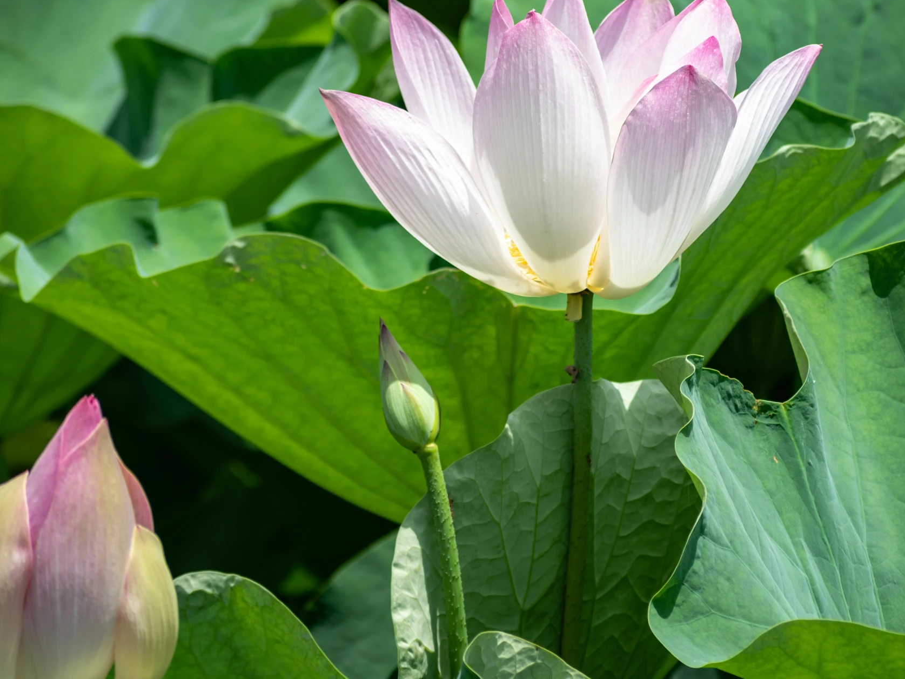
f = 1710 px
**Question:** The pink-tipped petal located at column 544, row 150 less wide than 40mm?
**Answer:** Nope.

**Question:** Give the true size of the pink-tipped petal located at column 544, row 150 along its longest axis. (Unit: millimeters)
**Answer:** 116

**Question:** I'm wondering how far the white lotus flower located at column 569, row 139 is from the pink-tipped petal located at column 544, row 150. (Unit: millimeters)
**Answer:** 11

